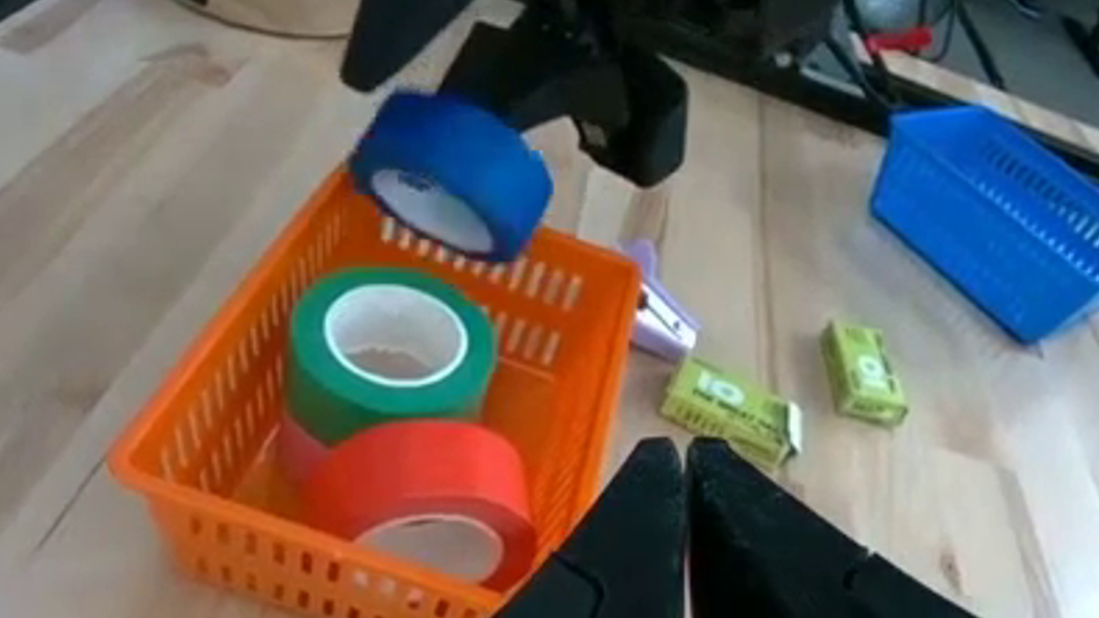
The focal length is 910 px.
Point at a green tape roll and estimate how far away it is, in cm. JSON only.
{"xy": [388, 335], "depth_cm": 27.5}
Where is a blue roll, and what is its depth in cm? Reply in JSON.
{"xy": [443, 162], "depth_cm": 23.5}
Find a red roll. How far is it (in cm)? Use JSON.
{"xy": [418, 482], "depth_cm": 22.2}
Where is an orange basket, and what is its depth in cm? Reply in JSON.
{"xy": [190, 455], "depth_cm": 24.1}
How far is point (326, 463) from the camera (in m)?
0.236
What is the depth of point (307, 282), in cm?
29.3
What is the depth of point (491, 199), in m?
0.238
